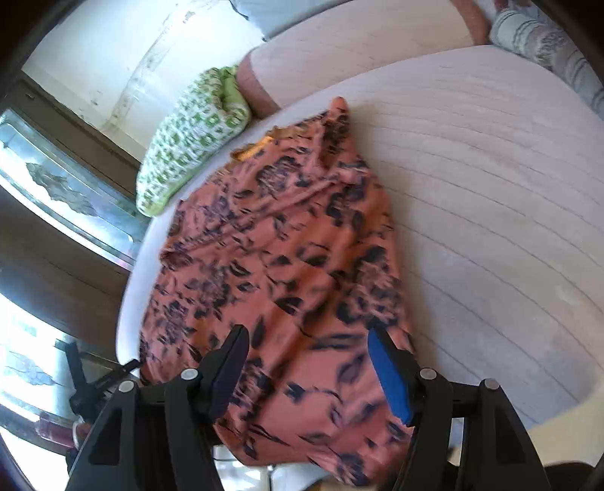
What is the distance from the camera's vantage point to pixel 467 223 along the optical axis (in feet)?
0.495

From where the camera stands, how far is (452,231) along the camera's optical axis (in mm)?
157

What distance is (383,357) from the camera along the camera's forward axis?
8.9 cm

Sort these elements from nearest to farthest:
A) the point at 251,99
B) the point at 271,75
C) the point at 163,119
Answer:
the point at 271,75, the point at 251,99, the point at 163,119

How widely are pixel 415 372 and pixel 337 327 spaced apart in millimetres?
103

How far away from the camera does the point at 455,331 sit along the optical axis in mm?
127

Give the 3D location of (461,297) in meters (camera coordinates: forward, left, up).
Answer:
(0.134, -0.109, -0.022)

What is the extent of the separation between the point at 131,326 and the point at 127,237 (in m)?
0.777

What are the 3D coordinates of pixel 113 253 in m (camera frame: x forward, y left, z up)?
(0.878, 0.977, 0.062)

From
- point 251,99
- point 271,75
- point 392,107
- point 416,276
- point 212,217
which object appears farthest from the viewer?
point 251,99

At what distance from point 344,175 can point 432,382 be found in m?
0.219

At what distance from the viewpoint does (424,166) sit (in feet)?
0.645

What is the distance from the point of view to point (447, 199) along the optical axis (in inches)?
6.66

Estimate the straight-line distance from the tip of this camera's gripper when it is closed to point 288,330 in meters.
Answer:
0.065

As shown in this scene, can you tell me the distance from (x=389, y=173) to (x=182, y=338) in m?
0.332

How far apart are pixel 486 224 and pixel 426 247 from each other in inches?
2.23

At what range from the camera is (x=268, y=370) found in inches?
7.39

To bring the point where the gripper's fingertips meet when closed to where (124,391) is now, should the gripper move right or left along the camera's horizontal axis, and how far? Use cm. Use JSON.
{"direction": "left", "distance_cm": 6.5}

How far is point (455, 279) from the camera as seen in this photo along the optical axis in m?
0.142

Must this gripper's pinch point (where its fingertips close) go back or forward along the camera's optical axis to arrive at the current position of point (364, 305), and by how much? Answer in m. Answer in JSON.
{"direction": "forward", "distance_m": 0.040}

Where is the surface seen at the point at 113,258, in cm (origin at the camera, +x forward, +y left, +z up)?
(87.2, 97.6, 3.5)

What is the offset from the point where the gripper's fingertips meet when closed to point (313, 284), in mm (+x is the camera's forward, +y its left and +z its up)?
(67, -6, 20)

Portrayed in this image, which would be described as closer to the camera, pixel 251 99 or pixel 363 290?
pixel 363 290

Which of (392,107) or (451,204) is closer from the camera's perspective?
(451,204)

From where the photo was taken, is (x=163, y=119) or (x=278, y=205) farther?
(x=163, y=119)

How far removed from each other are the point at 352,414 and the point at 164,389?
0.127 metres

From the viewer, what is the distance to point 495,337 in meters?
0.108
